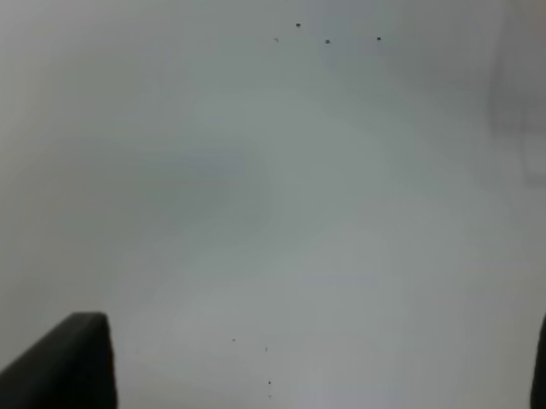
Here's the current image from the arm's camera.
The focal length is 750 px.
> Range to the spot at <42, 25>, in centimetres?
51.5cm
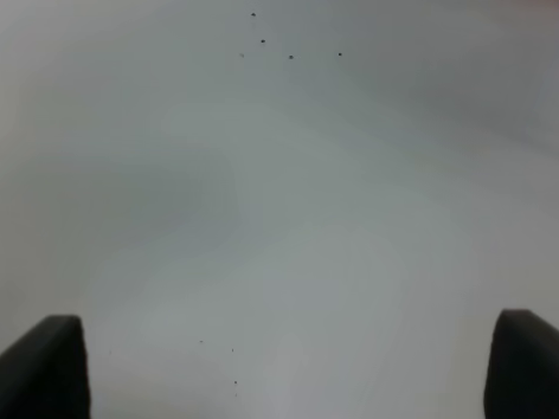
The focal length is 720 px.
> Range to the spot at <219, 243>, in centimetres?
41.4cm
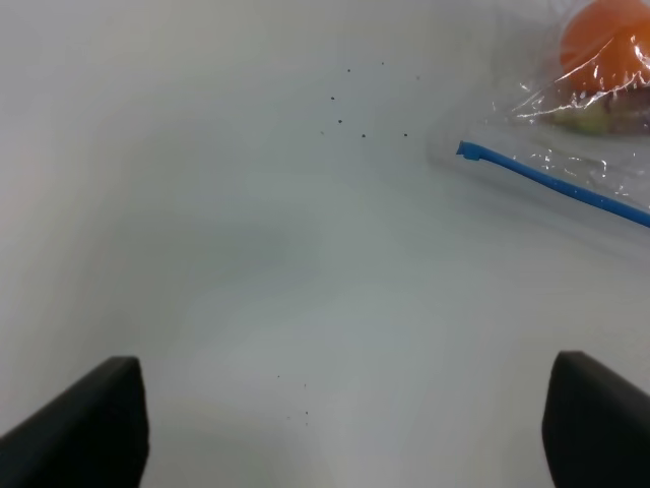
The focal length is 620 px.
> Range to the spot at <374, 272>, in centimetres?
42.2cm
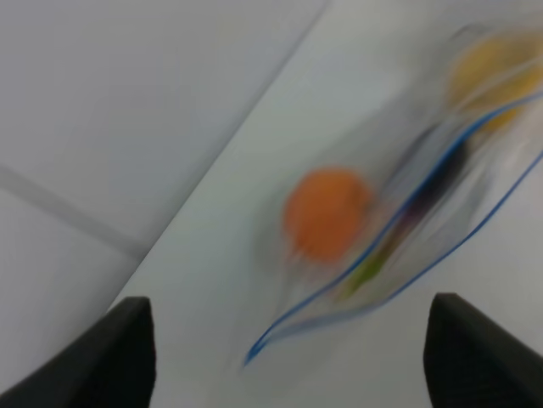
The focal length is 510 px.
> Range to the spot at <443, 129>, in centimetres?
44.0cm
